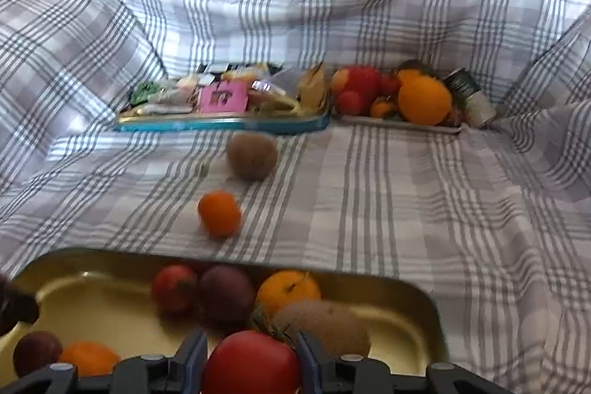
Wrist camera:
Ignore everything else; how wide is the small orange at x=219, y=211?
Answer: approximately 3.3 cm
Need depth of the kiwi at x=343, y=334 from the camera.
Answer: approximately 21.7 cm
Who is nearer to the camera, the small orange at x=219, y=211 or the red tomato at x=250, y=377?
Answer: the red tomato
